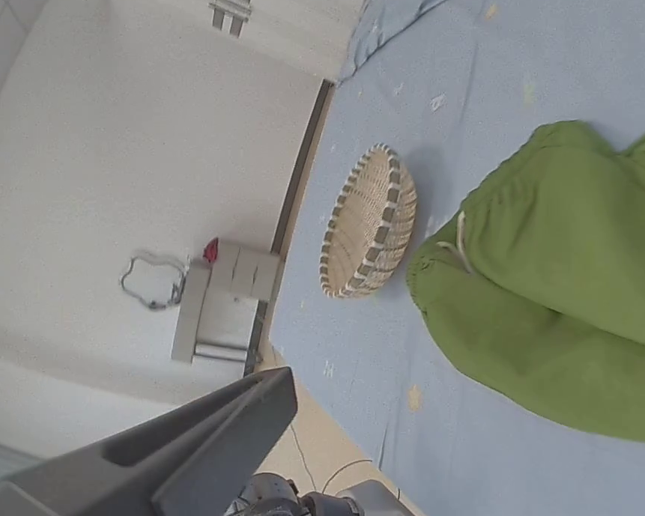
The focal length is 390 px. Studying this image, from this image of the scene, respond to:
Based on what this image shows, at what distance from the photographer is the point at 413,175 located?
0.65m

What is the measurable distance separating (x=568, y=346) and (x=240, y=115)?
138.36 inches

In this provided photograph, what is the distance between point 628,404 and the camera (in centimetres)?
21.6

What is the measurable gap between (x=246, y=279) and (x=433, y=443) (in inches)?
125.40

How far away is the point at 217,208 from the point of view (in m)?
3.50

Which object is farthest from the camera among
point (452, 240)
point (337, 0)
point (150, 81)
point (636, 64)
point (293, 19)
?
point (150, 81)

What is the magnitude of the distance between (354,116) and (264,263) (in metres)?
2.61

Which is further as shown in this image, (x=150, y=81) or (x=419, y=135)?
(x=150, y=81)

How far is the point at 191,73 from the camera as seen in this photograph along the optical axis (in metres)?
3.21

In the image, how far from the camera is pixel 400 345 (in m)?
0.58

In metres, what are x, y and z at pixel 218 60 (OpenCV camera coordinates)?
(-1.006, -1.658, 3.252)

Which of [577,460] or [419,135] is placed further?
[419,135]

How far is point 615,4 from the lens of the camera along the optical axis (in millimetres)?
283

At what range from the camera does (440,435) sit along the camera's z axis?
454mm

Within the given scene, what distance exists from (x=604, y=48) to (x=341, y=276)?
0.58 metres

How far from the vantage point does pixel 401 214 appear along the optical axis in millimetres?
548

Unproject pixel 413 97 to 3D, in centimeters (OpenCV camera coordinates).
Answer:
(17.3, -32.6, 73.8)

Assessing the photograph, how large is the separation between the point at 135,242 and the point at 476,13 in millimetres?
3350

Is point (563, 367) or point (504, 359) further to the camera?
point (504, 359)

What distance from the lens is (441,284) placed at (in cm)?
39.1

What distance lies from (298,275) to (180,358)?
2507 millimetres

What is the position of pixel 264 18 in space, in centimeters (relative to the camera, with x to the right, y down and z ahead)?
(-40.1, -127.9, 196.5)

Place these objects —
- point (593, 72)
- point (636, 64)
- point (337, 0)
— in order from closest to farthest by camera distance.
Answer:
point (636, 64) → point (593, 72) → point (337, 0)
